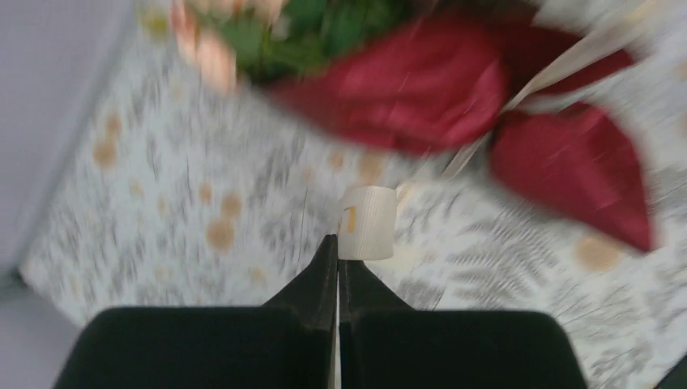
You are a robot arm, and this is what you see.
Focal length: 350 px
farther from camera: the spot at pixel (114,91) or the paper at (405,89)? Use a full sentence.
Of the spot at pixel (114,91) and the paper at (405,89), the one farther from the camera is the spot at pixel (114,91).
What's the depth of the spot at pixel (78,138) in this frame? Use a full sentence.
The z-distance from the camera to the spot at pixel (78,138) is 47.4 cm.
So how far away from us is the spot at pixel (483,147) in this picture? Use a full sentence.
The spot at pixel (483,147) has a depth from the camera of 35.6 cm.
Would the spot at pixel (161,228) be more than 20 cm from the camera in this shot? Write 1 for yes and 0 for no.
1
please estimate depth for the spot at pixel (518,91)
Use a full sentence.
In camera coordinates, the spot at pixel (518,91) has a depth of 28.7 cm.
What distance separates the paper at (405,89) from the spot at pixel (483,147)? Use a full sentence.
The segment joining the paper at (405,89) and the spot at pixel (483,147) has a length of 13.7 cm.
